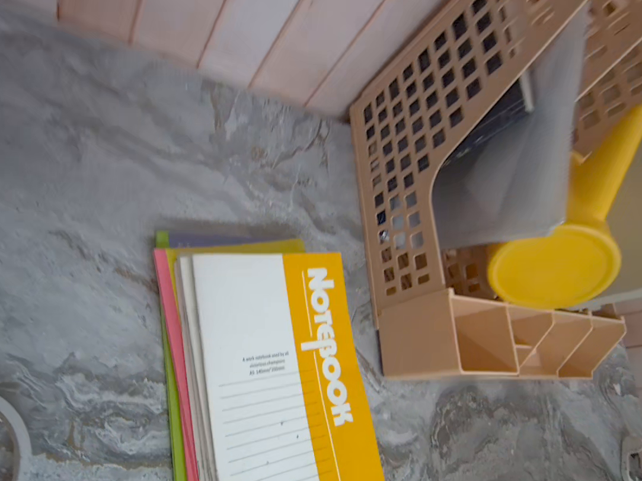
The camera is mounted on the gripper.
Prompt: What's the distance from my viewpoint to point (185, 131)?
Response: 0.378m

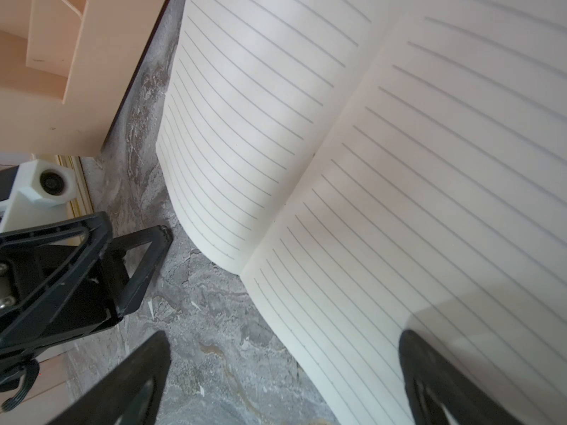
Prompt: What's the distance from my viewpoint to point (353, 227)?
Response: 0.109m

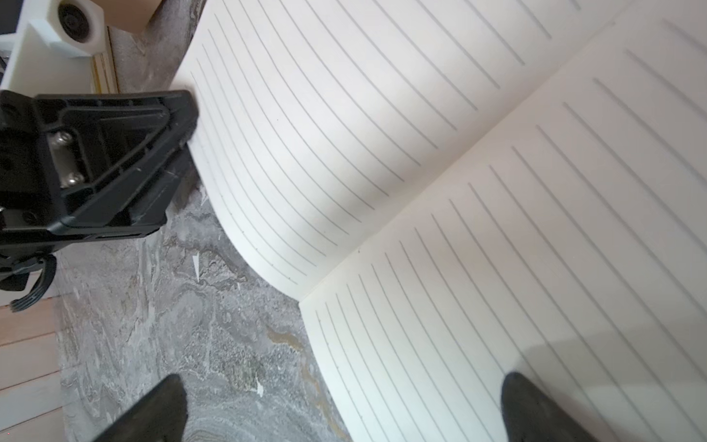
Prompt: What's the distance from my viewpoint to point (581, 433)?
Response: 0.073m

